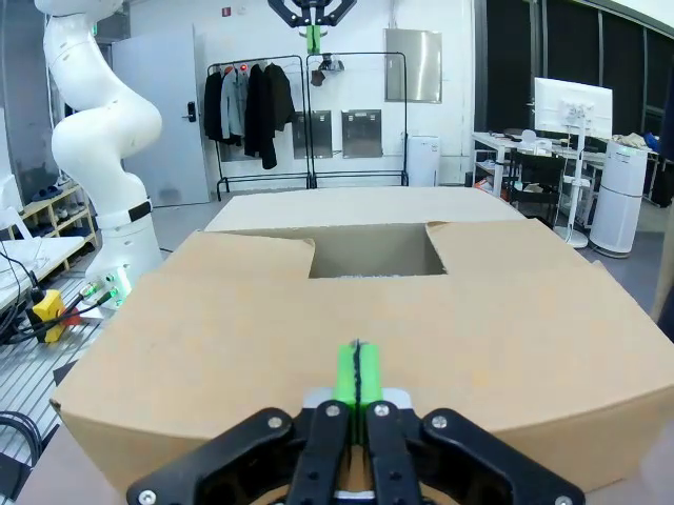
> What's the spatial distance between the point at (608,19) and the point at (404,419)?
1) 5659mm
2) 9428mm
1
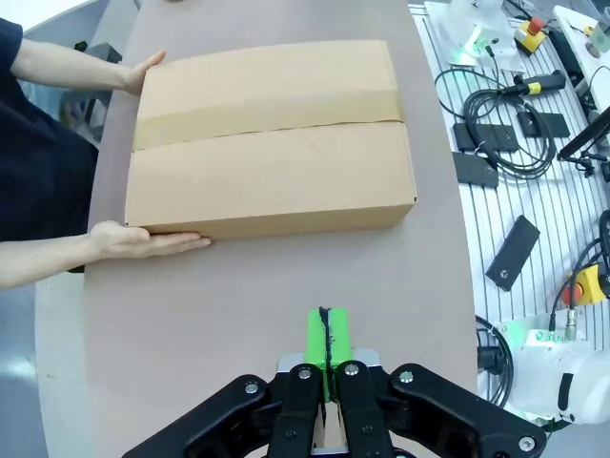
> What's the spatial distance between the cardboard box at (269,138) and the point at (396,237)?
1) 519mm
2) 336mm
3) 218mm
3
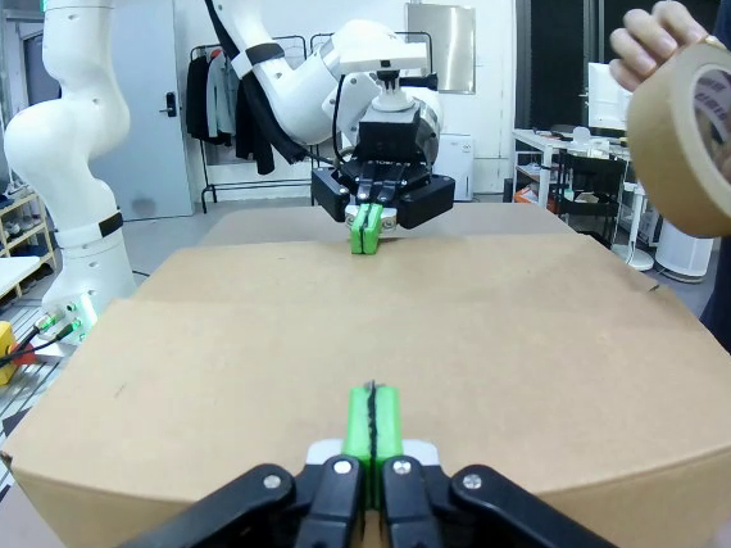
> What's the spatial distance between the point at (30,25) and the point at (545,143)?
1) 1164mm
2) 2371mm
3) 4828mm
3
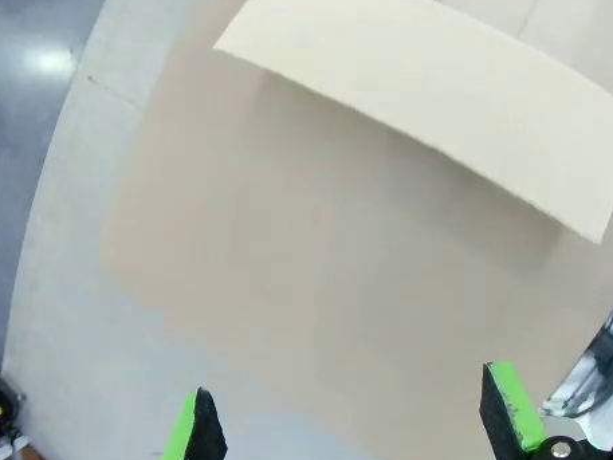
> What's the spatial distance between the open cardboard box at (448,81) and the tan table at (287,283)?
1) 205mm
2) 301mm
2
